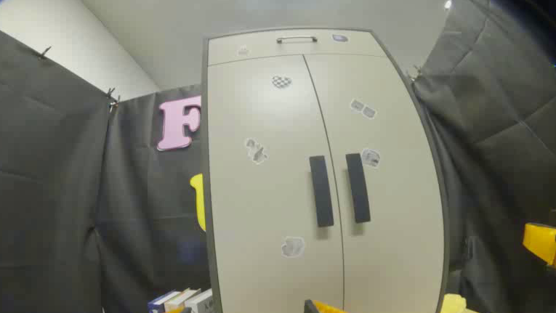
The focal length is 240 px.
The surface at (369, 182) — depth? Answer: 494 mm.
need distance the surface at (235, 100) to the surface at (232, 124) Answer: 81 mm.
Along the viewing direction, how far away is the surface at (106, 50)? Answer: 1594 mm.
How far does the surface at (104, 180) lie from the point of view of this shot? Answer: 994 mm.
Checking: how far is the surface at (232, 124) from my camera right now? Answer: 558 mm.
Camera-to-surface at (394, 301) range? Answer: 395 mm.
